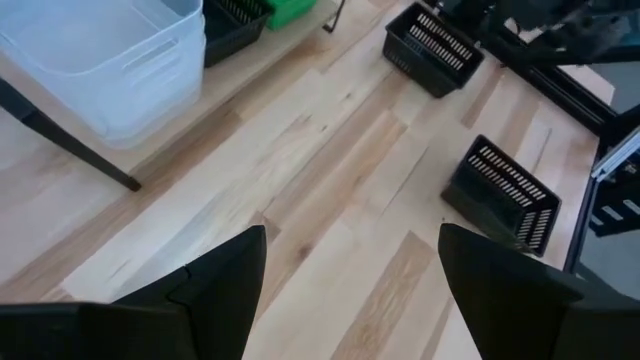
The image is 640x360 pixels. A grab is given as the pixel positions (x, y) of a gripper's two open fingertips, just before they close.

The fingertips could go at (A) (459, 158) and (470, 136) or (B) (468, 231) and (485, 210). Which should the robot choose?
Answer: B

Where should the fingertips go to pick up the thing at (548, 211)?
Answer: [[442, 162], [462, 175]]

